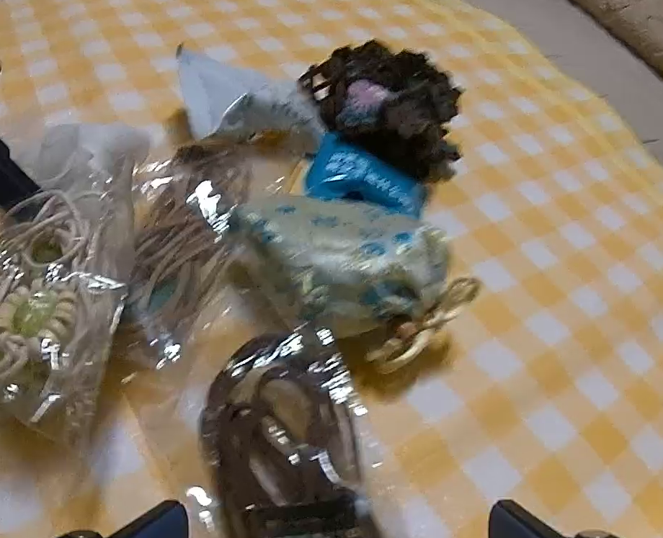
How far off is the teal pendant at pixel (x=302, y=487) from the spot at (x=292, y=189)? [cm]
16.6
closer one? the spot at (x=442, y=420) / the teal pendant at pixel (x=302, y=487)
teal pendant at pixel (x=302, y=487)
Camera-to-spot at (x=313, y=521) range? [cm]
13.6
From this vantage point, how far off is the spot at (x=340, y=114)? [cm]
27.4
